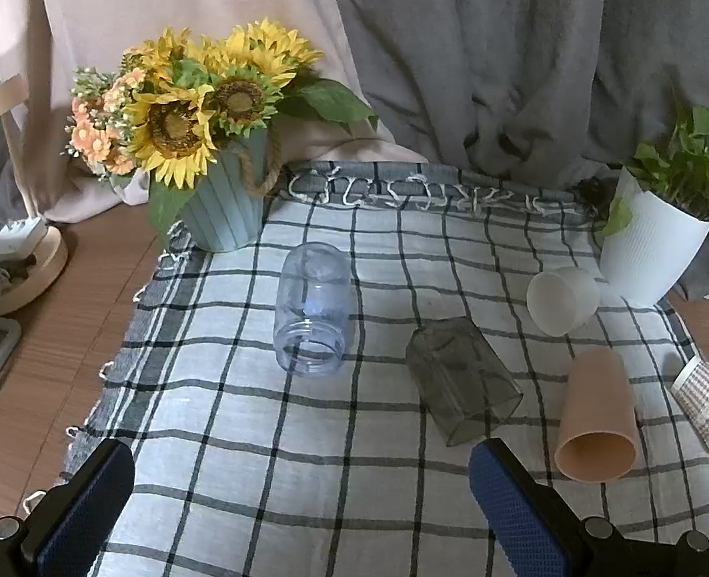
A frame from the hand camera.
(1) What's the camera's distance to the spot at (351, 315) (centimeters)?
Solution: roughly 42.5 cm
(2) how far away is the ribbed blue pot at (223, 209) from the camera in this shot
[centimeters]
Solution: roughly 45.1 cm
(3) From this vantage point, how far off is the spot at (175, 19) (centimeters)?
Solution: roughly 40.3 cm
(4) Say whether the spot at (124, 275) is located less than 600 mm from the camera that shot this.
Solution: yes
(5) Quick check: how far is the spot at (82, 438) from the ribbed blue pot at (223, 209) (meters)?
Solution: roughly 0.293 m
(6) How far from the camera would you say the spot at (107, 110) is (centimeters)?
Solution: roughly 29.5 cm
